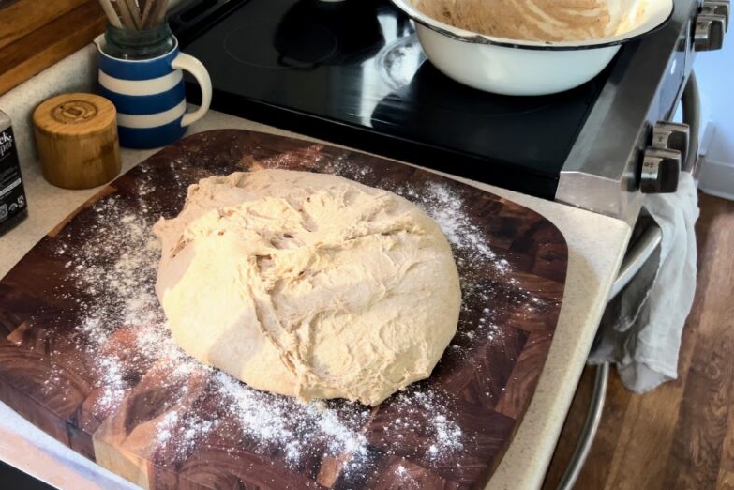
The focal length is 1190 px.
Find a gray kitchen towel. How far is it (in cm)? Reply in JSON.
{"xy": [655, 297], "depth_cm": 150.3}
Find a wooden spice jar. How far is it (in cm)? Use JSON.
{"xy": [78, 140], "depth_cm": 119.3}
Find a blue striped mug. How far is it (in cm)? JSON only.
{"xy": [151, 95], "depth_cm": 125.4}
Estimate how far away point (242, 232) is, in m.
1.071
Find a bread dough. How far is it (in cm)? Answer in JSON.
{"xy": [307, 285], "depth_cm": 102.8}
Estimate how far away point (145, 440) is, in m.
0.956
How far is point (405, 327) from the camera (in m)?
1.010
